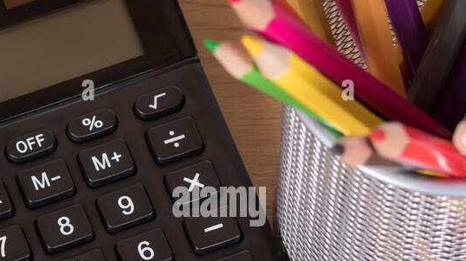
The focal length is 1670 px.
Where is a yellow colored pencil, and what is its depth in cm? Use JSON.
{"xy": [309, 87], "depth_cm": 38.5}
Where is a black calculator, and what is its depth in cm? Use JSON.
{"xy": [45, 201], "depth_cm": 50.3}
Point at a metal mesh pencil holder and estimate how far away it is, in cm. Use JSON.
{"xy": [423, 222], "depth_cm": 43.5}
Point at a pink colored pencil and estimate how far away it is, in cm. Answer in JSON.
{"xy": [328, 60], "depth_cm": 40.3}
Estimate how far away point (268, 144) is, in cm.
54.0
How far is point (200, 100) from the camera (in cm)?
51.8
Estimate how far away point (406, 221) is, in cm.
43.7
